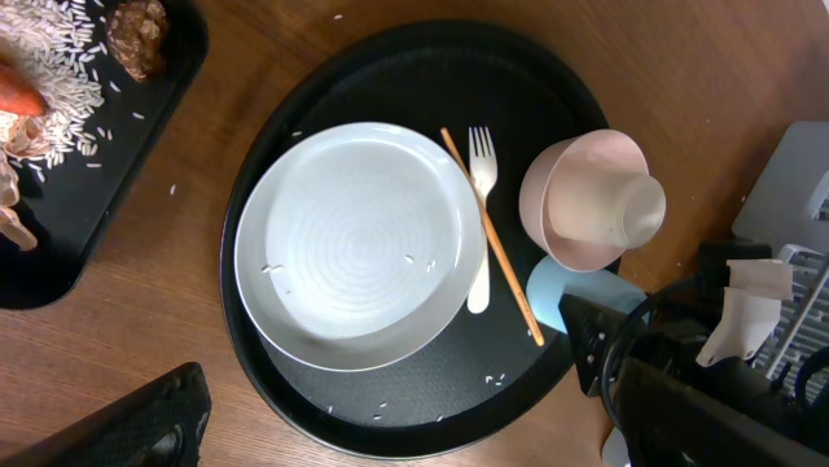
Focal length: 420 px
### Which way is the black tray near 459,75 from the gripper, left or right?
Right

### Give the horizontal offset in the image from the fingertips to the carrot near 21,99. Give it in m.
Left 0.207 meters

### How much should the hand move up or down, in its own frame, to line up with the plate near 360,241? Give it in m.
Down 0.075 meters

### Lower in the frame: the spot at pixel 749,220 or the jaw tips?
The jaw tips

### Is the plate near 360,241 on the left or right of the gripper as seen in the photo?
Left

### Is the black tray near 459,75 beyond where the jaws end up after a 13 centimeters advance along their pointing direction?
Yes

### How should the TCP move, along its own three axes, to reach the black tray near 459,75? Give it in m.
Right 0.033 meters, up 0.039 meters, forward 0.276 meters

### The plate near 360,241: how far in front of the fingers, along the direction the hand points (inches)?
Approx. 8.6 inches

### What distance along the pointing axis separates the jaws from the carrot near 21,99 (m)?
Approx. 0.156 meters

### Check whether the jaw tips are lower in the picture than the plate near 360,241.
Yes

